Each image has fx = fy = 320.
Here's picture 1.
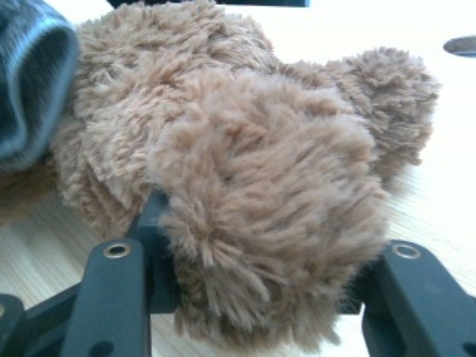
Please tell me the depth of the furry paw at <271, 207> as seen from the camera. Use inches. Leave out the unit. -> 2.9
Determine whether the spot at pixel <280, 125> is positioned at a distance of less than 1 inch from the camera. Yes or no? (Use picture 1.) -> No
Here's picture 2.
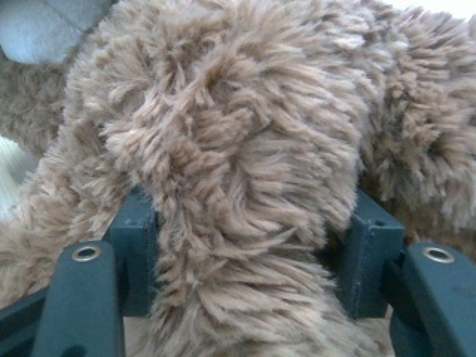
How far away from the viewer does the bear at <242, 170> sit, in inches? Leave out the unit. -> 3.0
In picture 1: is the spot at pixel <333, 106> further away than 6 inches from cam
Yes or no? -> No
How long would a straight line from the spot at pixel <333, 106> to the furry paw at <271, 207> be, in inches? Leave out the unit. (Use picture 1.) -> 1.2
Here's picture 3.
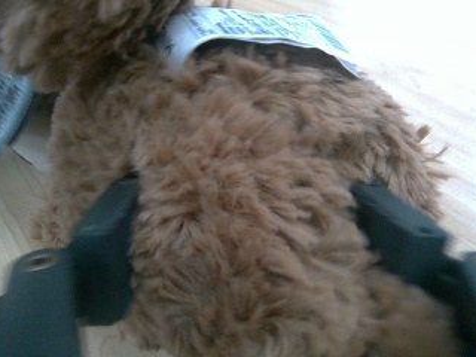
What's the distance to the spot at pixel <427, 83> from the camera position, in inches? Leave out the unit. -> 10.9
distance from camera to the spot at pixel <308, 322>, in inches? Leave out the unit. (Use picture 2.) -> 2.9
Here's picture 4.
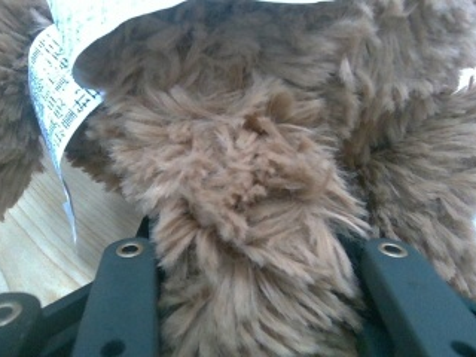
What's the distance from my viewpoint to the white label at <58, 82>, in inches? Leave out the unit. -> 3.3
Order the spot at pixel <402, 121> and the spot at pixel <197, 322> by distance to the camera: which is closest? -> spot at pixel <197, 322>
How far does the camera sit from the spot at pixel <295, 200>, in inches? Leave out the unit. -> 2.9
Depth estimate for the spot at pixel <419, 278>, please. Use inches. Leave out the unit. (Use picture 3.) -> 2.9
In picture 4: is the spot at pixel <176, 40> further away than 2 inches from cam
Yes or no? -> Yes
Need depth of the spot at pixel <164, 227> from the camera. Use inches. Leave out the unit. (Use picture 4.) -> 2.7
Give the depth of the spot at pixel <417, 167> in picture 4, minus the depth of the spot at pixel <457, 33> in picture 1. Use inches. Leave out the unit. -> -9.4
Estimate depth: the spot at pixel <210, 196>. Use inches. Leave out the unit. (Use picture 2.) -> 2.9
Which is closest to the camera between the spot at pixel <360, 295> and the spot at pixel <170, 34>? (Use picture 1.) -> spot at pixel <360, 295>
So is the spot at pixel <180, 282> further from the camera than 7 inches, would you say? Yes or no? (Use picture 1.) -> No
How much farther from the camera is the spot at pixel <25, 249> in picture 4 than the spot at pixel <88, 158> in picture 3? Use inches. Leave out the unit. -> 2.1
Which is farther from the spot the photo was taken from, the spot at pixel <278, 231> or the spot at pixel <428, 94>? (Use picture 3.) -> spot at pixel <428, 94>
